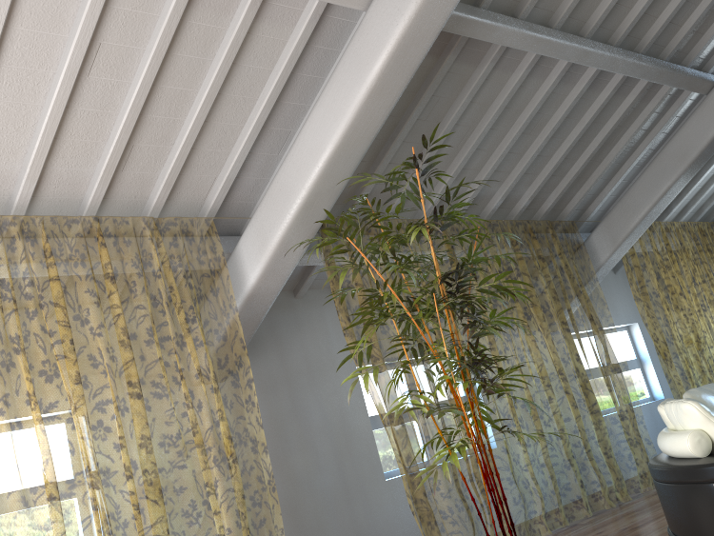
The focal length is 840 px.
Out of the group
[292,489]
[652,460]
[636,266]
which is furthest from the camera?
[636,266]

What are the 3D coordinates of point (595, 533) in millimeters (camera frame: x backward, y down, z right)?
(-6068, 1852, 1662)

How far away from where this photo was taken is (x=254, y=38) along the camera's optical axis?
4667 mm

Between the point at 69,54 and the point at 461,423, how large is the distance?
2939 millimetres

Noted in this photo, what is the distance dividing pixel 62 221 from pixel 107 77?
6.78 metres

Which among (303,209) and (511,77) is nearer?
(303,209)

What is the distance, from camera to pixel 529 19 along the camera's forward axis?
5907 millimetres

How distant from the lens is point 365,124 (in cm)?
481

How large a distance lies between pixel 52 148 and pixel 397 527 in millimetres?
4027

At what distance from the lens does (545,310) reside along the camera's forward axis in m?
11.9

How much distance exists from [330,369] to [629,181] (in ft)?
13.2

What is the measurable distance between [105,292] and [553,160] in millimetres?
5936

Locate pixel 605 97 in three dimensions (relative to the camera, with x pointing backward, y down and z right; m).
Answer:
(-7.16, -1.44, 2.10)

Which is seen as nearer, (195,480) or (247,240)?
(247,240)

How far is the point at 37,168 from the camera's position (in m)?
4.42

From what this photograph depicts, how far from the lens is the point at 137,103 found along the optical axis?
4.47 m

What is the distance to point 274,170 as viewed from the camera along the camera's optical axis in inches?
221

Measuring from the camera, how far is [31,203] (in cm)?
466

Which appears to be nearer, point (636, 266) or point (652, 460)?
point (652, 460)

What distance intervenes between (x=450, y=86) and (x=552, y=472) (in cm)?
858

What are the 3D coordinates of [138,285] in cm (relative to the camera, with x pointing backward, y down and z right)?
(-1055, 22, -275)

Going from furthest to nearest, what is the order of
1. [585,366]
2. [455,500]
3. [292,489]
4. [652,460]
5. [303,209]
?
[585,366] → [455,500] → [292,489] → [303,209] → [652,460]

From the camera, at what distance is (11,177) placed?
4.46 metres
